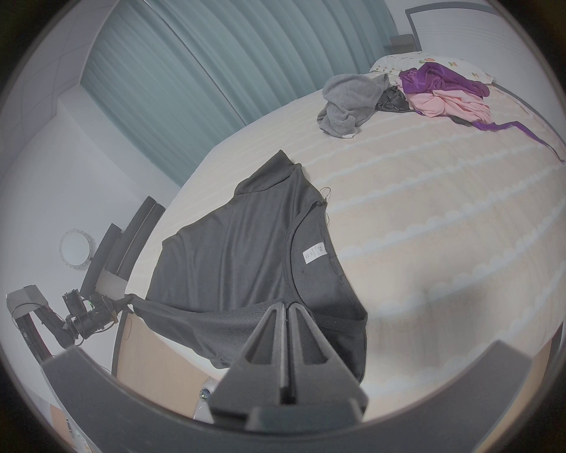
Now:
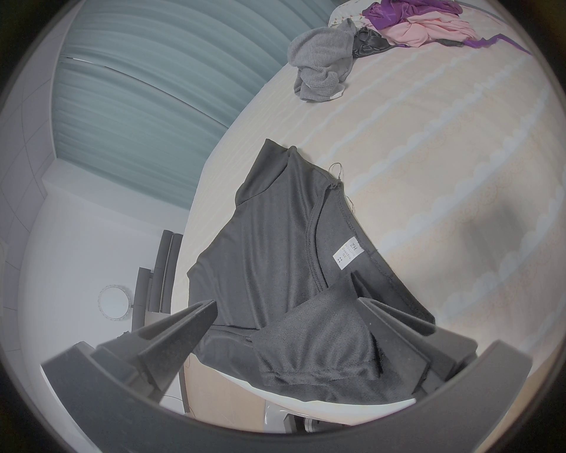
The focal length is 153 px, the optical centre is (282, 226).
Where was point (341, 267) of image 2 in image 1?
[307, 262]
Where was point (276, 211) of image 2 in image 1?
[268, 209]
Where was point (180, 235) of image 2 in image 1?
[162, 207]
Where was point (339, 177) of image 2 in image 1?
[325, 198]
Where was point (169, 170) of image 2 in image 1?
[175, 141]
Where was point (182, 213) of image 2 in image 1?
[170, 185]
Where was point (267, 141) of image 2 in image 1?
[280, 151]
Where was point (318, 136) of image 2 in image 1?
[321, 162]
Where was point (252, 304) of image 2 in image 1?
[222, 278]
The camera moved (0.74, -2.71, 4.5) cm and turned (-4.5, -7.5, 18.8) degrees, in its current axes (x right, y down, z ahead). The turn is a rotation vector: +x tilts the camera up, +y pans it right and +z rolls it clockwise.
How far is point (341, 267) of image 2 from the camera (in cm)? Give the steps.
In image 1: (307, 262)
Lens distortion: small
With the camera's turn undone = (307, 262) rotated by (4.5, 7.5, -18.8) degrees = (336, 237)
Shift in y = 237 - 267 = -30 px
Pixels from centre = 237 - 226 = 11 px
Depth = (focal length * move down - pixels from centre * move ahead) / shift = (153 * (-2.71) - 11 * 4.5) / (-30) = (-414.63 - 49.5) / (-30) = -464.13 / (-30) = 15.5 cm
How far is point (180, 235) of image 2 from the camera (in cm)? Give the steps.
In image 1: (162, 207)
Lens distortion: too large to triangulate
Depth by eye ≈ 209.3 cm
